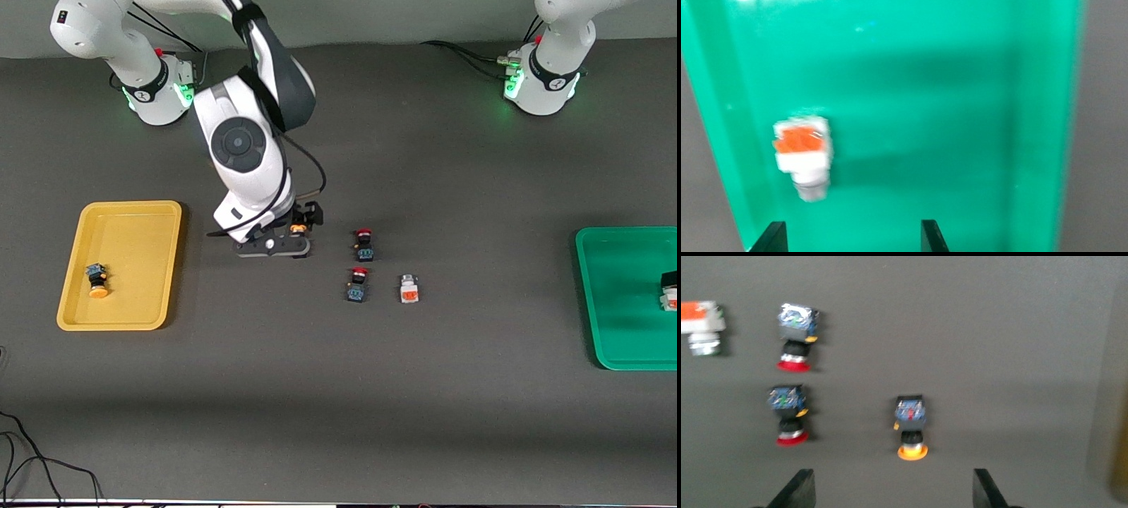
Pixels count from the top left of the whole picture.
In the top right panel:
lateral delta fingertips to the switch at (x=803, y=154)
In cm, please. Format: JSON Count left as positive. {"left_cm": 4.2}
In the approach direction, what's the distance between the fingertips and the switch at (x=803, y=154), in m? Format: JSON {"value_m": 0.070}
